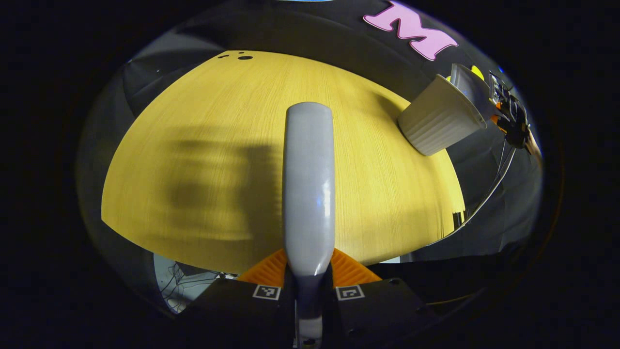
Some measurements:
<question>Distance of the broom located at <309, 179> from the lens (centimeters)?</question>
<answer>Roughly 10.0 cm from the viewpoint.</answer>
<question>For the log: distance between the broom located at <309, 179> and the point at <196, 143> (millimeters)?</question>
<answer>Roughly 187 mm in a straight line.</answer>
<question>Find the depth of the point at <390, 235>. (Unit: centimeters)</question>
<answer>It's about 21.5 cm away.</answer>
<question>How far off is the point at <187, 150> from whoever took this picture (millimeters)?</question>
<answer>It's about 166 mm away.</answer>
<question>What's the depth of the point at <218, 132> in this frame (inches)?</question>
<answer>Its depth is about 7.6 in.</answer>
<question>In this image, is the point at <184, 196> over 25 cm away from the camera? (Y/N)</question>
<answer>N</answer>
